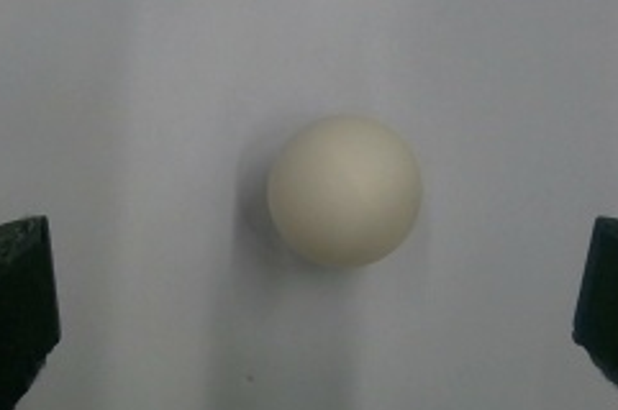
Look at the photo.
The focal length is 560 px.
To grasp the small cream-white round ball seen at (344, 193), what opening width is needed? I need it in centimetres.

~3.9 cm

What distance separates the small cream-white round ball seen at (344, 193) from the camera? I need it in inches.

~5.2 in

